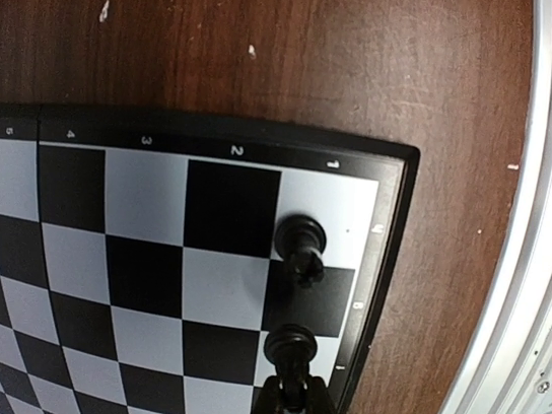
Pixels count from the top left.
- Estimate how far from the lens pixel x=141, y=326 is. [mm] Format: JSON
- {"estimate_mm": 129}
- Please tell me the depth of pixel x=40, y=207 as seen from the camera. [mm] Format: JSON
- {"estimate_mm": 116}
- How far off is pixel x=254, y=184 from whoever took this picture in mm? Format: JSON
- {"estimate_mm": 112}
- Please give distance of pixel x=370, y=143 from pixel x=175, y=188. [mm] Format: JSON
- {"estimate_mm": 68}
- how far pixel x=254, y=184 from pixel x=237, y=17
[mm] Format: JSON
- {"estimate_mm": 62}
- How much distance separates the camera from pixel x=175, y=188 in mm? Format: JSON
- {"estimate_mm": 113}
